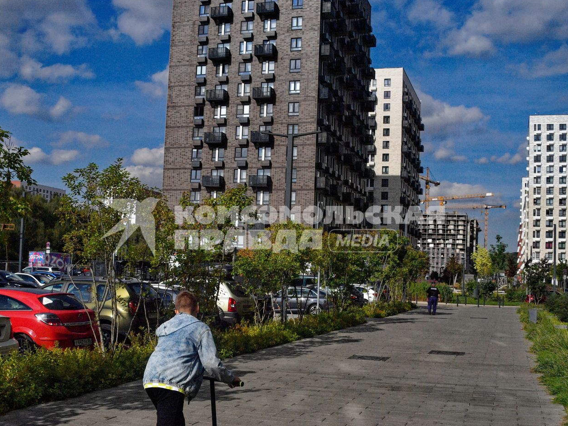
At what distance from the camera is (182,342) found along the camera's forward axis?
4.84m

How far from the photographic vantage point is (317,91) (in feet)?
200

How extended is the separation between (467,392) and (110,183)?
271 inches

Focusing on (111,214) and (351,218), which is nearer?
(111,214)

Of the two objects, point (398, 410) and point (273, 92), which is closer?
point (398, 410)

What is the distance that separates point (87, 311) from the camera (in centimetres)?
1178

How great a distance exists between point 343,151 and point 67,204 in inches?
2287

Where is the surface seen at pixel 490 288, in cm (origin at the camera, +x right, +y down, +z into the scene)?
(1653, 608, 5227)

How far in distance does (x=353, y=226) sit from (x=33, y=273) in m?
41.4

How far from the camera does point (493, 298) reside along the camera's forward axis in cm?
5775

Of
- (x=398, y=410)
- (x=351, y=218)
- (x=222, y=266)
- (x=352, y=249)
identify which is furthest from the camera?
(x=351, y=218)

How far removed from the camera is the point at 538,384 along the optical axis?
11.1 meters

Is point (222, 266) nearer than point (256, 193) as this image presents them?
Yes

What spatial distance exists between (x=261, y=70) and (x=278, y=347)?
50.6 m

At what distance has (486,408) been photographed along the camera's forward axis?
8.83 meters

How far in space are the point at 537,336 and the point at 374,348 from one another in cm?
487

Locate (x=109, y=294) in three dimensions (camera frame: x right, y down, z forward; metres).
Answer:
(-3.49, 1.64, 12.90)

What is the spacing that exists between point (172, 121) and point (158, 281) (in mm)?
54119

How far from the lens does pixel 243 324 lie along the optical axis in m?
16.3

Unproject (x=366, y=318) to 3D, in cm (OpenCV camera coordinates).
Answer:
(348, 443, 2738)

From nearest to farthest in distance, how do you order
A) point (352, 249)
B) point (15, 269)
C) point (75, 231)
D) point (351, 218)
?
1. point (75, 231)
2. point (352, 249)
3. point (15, 269)
4. point (351, 218)

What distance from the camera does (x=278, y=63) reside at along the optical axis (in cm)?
6258

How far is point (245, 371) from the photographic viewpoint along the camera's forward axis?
446 inches
